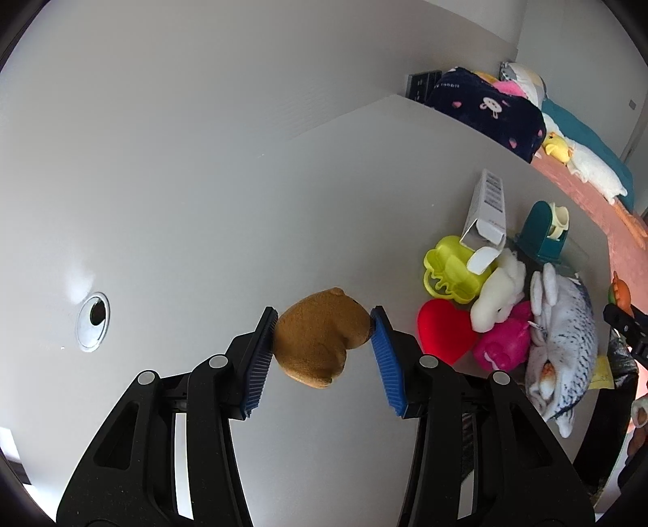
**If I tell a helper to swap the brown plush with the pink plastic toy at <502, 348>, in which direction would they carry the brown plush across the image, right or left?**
right

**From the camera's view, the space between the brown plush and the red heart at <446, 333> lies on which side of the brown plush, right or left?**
right

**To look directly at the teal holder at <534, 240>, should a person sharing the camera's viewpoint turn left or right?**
right

